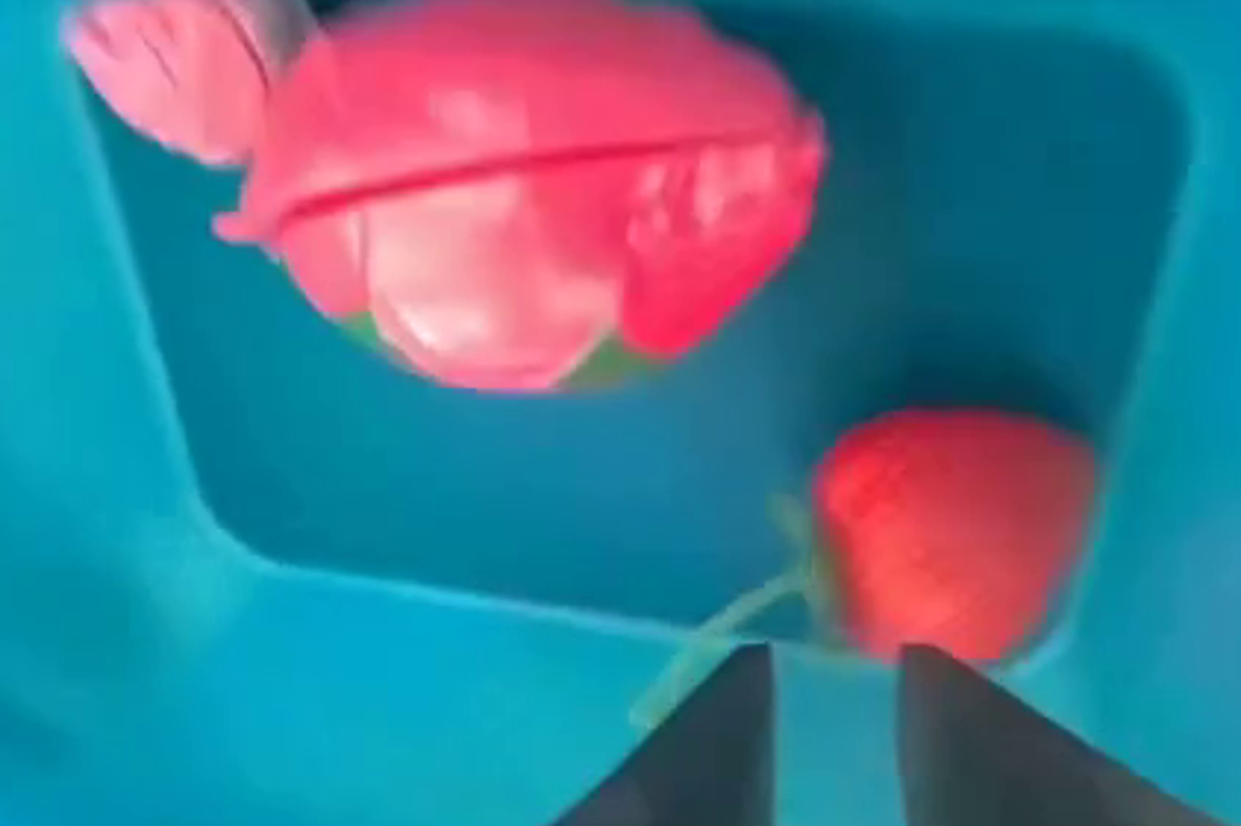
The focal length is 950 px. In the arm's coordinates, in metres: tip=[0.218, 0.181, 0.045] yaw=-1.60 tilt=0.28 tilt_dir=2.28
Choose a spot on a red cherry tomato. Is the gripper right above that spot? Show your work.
Red cherry tomato: at (957, 530)
Going straight down, the gripper lands at: (877, 522)
Gap right in the image ≈ 0.011 m
Gap up in the image ≈ -0.001 m
Image right, in the arm's axes = (cos(yaw), sin(yaw)) = (cos(-1.60), sin(-1.60)) = (-0.029, -1.000)
Image up, in the arm's axes = (-sin(yaw), cos(yaw)) = (1.000, -0.029)
Move = gap right × image right + gap up × image up = 0.011 × (-0.029, -1.000) + (-0.001) × (1.000, -0.029) = (-0.001, -0.011) m
Target = tip + move = (0.218, 0.181) + (-0.001, -0.011) = (0.217, 0.170) m
Distance to move = √((-0.001)² + (-0.011)²) = 0.011 m
Lined up (within 0.02 m)? 0.011 < 0.02, so yes
